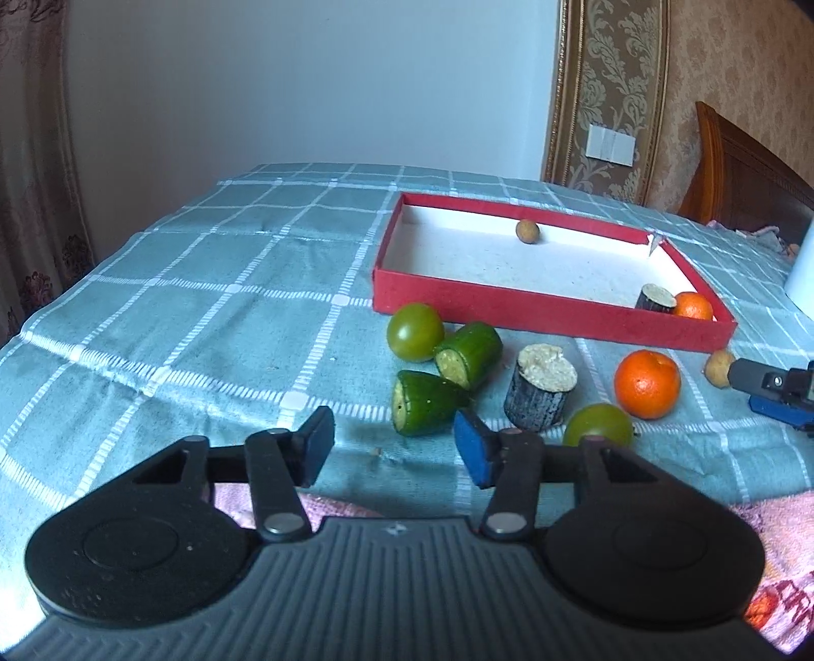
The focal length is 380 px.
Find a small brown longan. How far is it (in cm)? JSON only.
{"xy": [528, 232], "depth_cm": 36.6}
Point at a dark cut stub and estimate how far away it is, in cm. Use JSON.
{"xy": [655, 298], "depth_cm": 24.2}
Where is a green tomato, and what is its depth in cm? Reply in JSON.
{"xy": [415, 332], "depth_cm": 20.8}
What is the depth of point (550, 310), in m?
0.24
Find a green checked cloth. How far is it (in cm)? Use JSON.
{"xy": [204, 316], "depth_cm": 25.2}
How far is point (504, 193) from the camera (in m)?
0.56
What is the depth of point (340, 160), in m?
0.83
